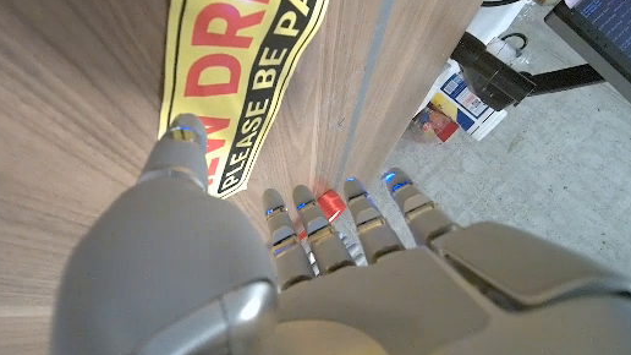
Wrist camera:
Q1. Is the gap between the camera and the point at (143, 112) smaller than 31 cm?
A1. Yes.

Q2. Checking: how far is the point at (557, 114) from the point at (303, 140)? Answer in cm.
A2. 134.3 cm.

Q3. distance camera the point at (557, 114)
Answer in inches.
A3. 48.0 in.

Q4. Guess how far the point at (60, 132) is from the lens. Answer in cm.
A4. 11.3 cm.

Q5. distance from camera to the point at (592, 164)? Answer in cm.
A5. 114.2 cm.

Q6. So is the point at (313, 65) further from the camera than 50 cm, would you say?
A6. No.

